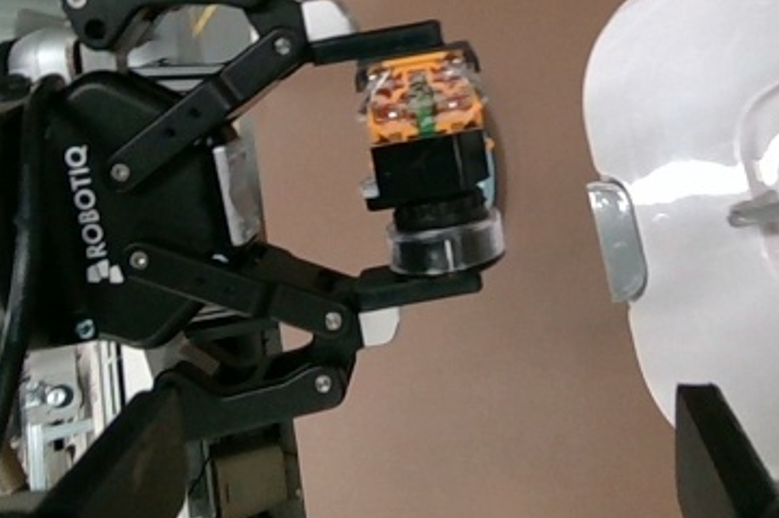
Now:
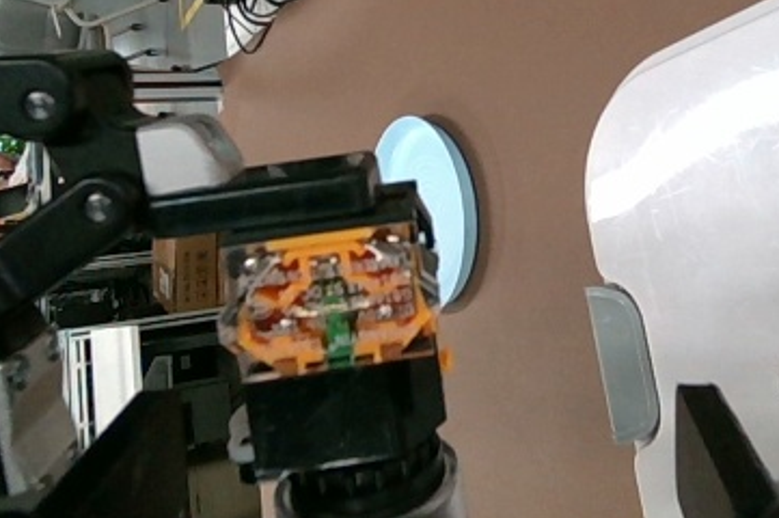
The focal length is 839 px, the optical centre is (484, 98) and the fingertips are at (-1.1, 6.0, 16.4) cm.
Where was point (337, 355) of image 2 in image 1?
[425, 130]
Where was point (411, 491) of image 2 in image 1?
[469, 215]
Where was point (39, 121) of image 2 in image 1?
out of view
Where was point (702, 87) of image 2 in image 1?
[669, 15]
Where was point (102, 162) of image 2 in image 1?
[281, 21]
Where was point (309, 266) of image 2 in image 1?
[408, 77]
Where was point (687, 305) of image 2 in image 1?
[663, 182]
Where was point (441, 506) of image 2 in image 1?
[487, 228]
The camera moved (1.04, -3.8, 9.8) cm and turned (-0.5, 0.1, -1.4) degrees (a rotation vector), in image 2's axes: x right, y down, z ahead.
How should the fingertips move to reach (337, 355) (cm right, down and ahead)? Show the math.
Match in image 1: (425, 130)
Lens distortion: small
Without the rotation = (425, 130) rotated by (0.5, -0.1, 1.4) degrees = (423, 121)
Disparity in y = 121 - 355 = -234 px
Pixels from centre = 121 - 98 = 23 px
Depth = (focal length · move down - pixels from centre · move ahead) / disparity = (839 · (-3.8) - 23 · 9.8) / (-234) = (-3188.2 - 225.4) / (-234) = -3413.6 / (-234) = 14.6 cm
Right of the camera = (x - centre x) · depth / focal length = (337 - 484) · 14.6 / 839 = -2.6 cm
Down from the camera = (y - centre y) · depth / focal length = (355 - 98) · 14.6 / 839 = 4.5 cm
Offset = (right, down, depth) - fingertips = (-2.6, 4.5, 14.6) - (-1.1, 6.0, 16.4) = (-1.5, -1.5, -1.8) cm
Between the fingers? maybe
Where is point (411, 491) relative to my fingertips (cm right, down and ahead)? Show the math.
Match in image 1: (469, 215)
Lens distortion: small
Without the rotation = (469, 215) rotated by (0.5, -0.1, 1.4) degrees = (465, 207)
Disparity in y = 207 - 491 = -284 px
Pixels from centre = 207 - 98 = 109 px
Depth = (focal length · move down - pixels from centre · move ahead) / disparity = (839 · (-3.8) - 109 · 9.8) / (-284) = (-3188.2 - 1068.2) / (-284) = -4256.4 / (-284) = 15.0 cm
Right of the camera = (x - centre x) · depth / focal length = (411 - 484) · 15.0 / 839 = -1.3 cm
Down from the camera = (y - centre y) · depth / focal length = (491 - 98) · 15.0 / 839 = 7.0 cm
Offset = (right, down, depth) - fingertips = (-1.3, 7.0, 15.0) - (-1.1, 6.0, 16.4) = (-0.2, 1.0, -1.4) cm
Between the fingers? yes
